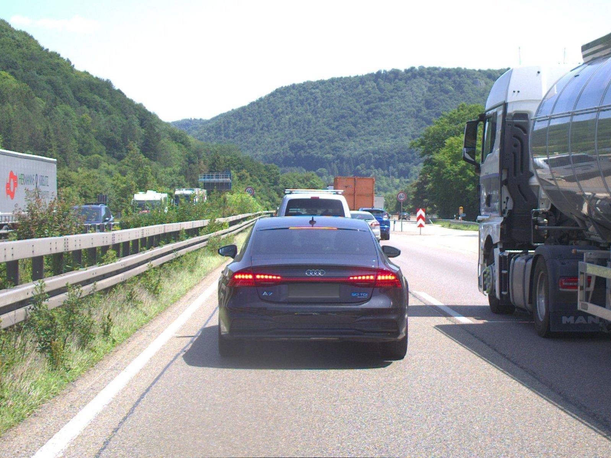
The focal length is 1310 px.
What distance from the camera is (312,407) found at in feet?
32.7

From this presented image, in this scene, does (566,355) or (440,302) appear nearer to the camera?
(566,355)

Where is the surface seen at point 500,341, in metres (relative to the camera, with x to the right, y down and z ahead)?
(2.25, 1.29, 15.13)

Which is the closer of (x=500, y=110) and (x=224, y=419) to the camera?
(x=224, y=419)

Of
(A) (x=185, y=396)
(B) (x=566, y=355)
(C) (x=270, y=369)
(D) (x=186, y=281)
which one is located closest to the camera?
(A) (x=185, y=396)

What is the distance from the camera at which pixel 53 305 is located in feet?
40.4

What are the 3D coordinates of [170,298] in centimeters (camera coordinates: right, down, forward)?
(-203, 103, 1966)

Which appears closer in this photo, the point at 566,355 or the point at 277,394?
the point at 277,394

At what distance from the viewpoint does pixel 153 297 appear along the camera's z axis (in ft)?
61.0

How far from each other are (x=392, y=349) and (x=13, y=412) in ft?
13.4

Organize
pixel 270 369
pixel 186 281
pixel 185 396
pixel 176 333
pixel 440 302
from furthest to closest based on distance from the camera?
pixel 186 281 → pixel 440 302 → pixel 176 333 → pixel 270 369 → pixel 185 396

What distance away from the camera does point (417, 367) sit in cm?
1261

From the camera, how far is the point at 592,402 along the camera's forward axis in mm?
10413

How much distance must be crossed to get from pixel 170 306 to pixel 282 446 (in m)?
10.5

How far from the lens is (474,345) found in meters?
14.7

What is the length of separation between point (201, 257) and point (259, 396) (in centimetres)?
1955

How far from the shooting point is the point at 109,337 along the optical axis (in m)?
13.8

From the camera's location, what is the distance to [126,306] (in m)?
16.3

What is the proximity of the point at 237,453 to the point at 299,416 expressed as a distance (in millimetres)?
1434

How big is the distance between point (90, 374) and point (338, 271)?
7.85 ft

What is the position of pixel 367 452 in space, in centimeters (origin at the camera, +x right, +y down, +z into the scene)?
(39, 140, 824)

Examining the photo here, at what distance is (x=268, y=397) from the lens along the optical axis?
1054cm

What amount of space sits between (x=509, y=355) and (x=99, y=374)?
4439mm
